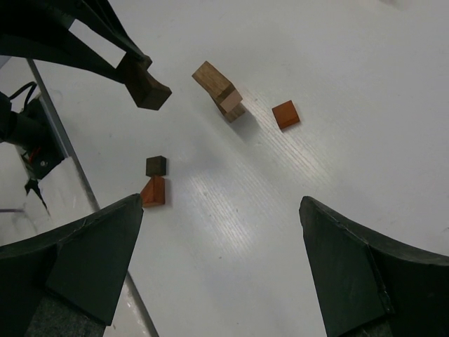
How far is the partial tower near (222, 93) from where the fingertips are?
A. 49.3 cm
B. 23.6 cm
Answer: B.
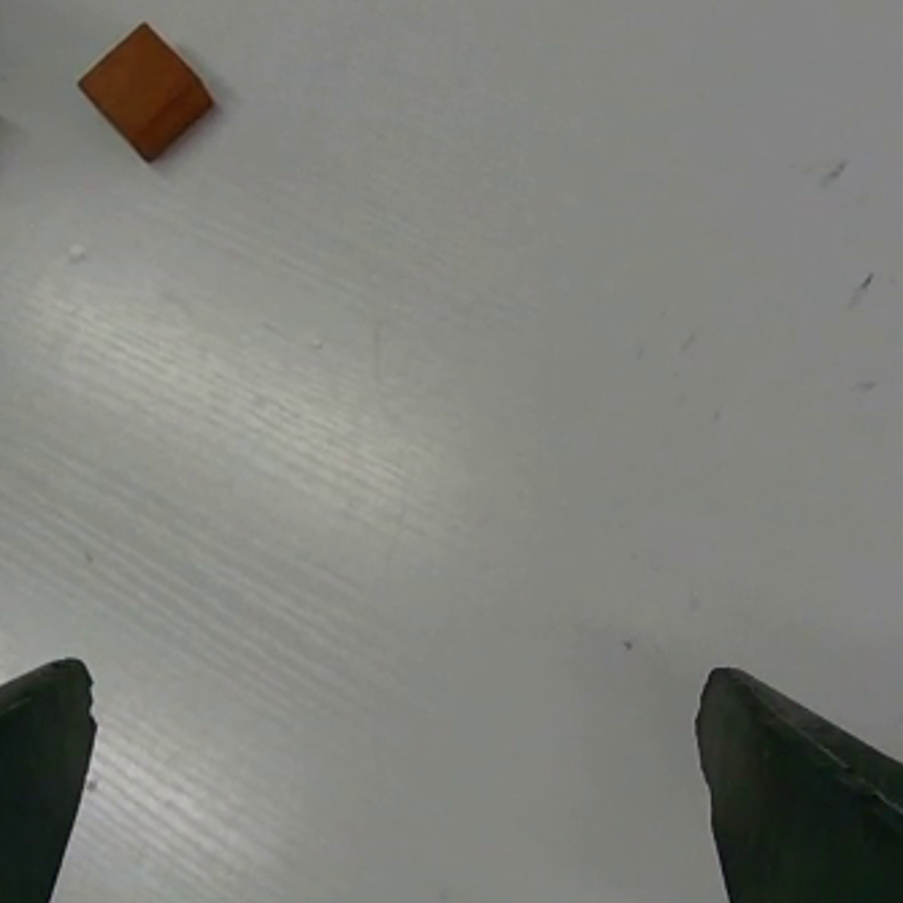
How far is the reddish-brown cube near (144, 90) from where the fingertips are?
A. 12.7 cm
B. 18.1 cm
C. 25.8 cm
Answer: C.
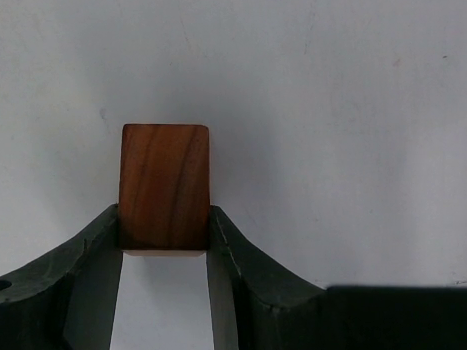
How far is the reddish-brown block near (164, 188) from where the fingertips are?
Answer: 1.9 cm
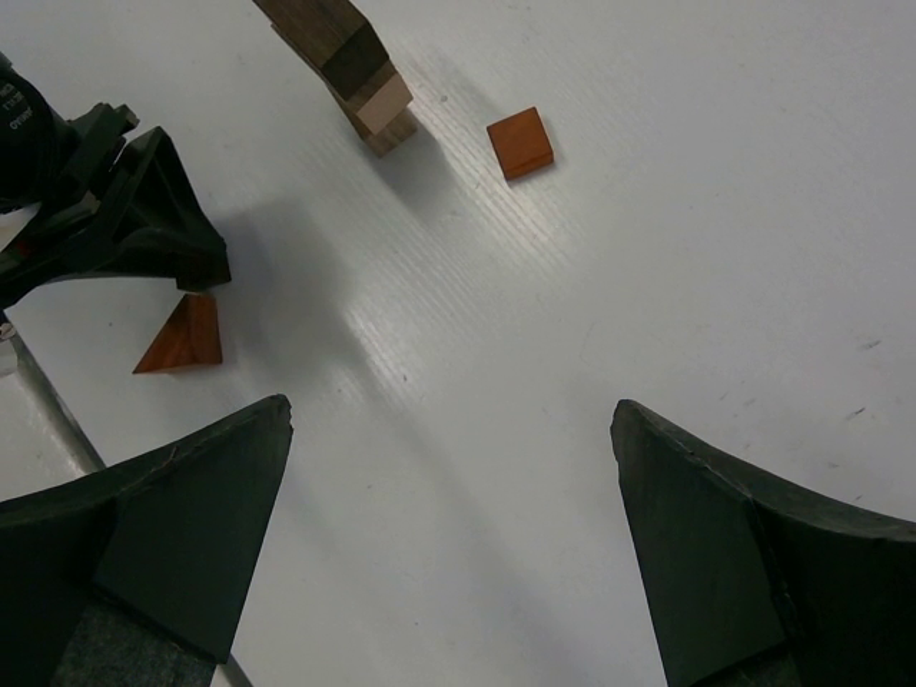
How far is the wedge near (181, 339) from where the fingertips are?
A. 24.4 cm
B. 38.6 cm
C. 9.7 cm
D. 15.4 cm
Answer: A.
